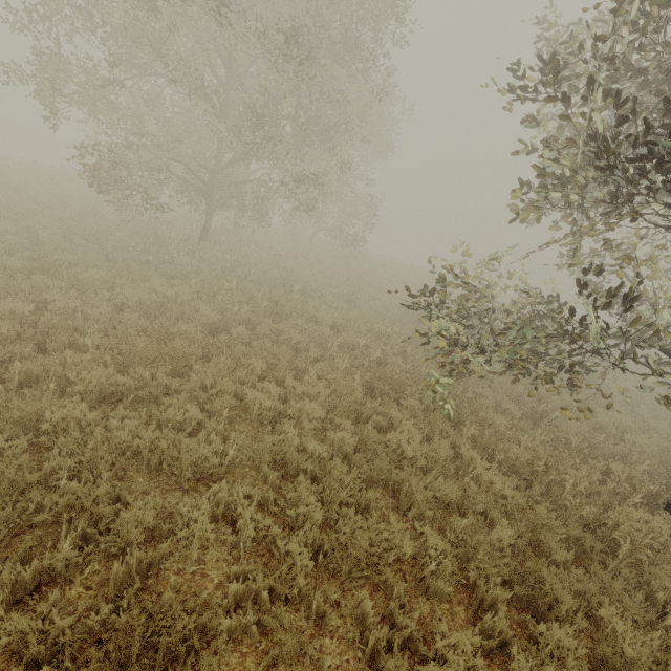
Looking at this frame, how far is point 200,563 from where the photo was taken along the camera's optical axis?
11.5ft

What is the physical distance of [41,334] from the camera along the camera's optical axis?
5.85 meters

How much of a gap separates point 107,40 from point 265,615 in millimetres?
14992

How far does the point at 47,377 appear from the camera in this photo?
5262 millimetres

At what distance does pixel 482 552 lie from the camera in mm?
4051

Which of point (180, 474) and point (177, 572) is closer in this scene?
point (177, 572)

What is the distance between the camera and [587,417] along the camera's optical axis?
189 inches

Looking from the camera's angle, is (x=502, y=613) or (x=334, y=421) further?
(x=334, y=421)

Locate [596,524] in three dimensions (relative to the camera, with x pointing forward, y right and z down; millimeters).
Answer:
(5449, 4232, 3074)

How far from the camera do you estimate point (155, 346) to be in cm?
582

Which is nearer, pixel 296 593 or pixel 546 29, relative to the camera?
pixel 296 593

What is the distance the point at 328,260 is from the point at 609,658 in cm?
2156

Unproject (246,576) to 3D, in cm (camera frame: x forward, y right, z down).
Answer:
(347, -92, 249)

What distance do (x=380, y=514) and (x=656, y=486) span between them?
6.18 metres

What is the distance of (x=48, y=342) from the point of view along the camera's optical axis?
18.5 ft

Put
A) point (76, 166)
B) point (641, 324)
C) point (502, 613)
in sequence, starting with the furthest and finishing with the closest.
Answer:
point (76, 166)
point (641, 324)
point (502, 613)

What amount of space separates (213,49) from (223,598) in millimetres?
14173

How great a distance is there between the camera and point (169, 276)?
1080 cm

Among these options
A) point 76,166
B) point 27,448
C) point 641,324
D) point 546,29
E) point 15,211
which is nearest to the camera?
point 27,448

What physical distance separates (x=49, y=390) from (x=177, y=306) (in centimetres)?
375

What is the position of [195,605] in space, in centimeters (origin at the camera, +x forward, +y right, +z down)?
(299, -125, 240)

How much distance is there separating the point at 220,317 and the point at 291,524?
5.61m

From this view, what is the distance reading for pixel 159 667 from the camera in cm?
270
